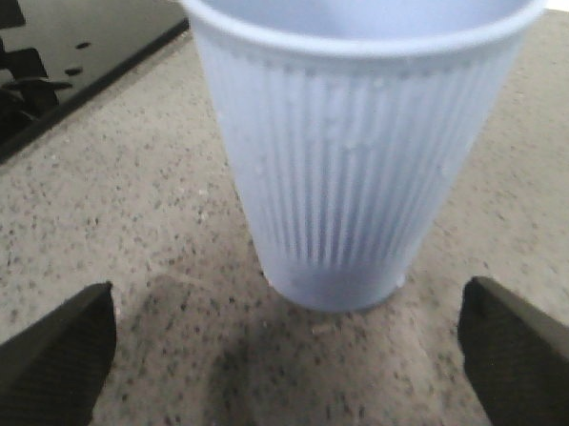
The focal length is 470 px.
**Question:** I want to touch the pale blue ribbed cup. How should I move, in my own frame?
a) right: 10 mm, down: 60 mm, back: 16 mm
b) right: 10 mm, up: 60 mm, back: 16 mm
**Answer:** b)

